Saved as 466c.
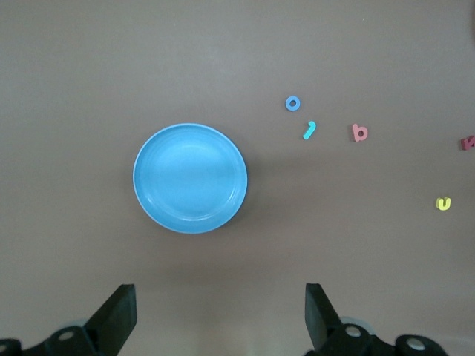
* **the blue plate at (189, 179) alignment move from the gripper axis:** 8.1 centimeters to the left, then 3.5 centimeters up.
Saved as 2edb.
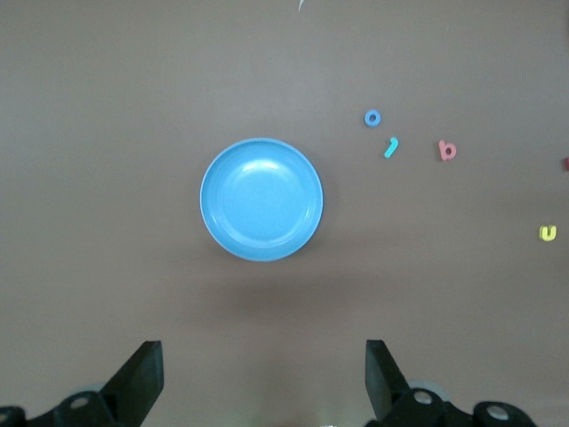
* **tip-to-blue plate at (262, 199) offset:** 3.3 centimeters to the left, then 5.5 centimeters up, then 41.6 centimeters forward.
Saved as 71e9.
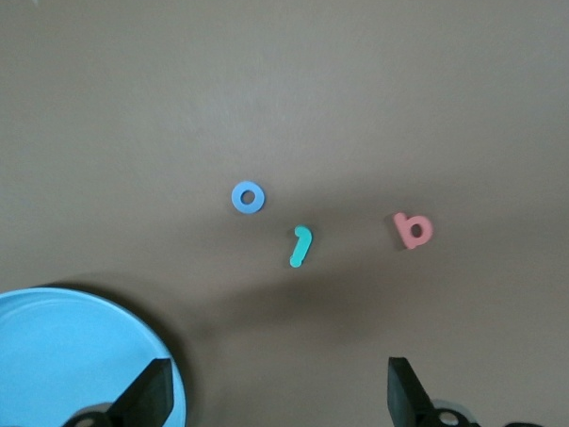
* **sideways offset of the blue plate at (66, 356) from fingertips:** 18.6 centimeters to the left.
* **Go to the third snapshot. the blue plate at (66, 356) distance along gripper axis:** 12.9 centimeters.
